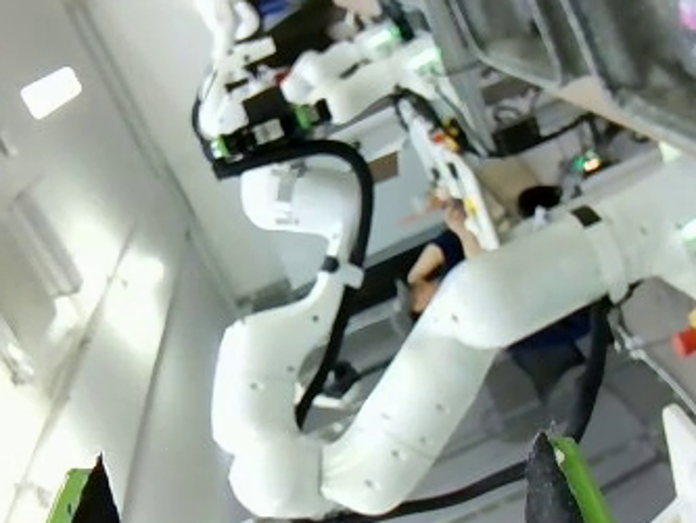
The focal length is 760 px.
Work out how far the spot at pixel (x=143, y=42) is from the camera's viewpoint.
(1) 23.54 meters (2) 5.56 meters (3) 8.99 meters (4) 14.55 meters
(2) 5.56 meters
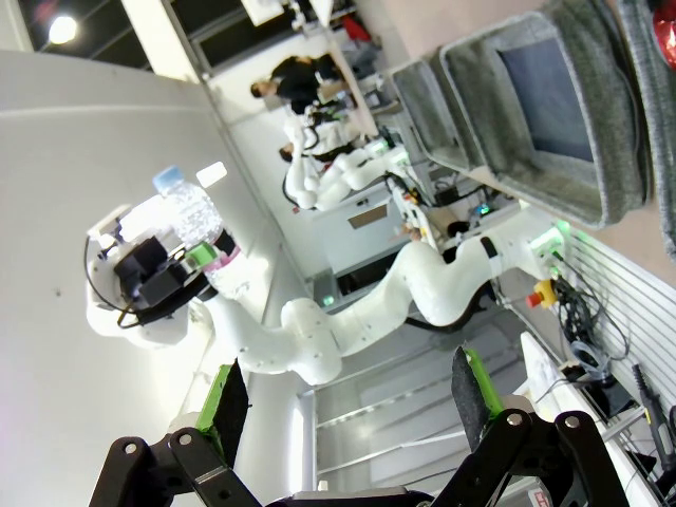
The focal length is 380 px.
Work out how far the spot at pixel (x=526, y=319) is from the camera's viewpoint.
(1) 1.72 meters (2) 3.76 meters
(2) 3.76 meters
